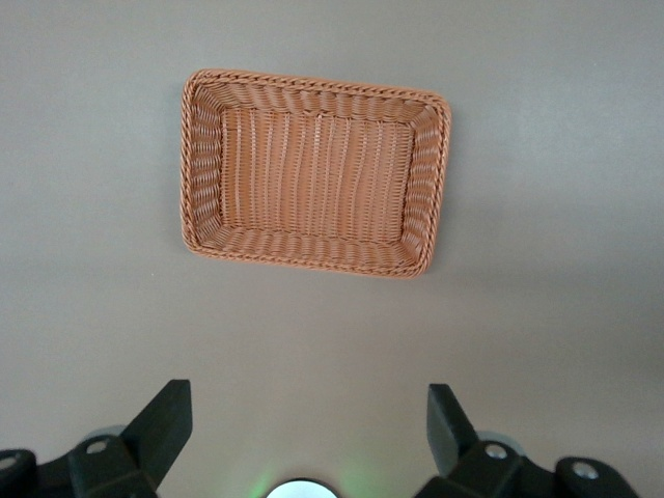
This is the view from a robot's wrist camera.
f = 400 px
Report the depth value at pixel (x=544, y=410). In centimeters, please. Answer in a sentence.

The depth of pixel (x=544, y=410) is 66.0 cm.

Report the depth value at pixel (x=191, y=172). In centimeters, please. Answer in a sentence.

The depth of pixel (x=191, y=172) is 54.3 cm.

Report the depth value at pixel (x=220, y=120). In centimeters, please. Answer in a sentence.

The depth of pixel (x=220, y=120) is 57.2 cm.

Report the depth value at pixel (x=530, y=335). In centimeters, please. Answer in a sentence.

The depth of pixel (x=530, y=335) is 63.3 cm.

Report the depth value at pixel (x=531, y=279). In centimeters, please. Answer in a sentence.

The depth of pixel (x=531, y=279) is 61.3 cm.

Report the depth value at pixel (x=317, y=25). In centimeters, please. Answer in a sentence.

The depth of pixel (x=317, y=25) is 54.4 cm.

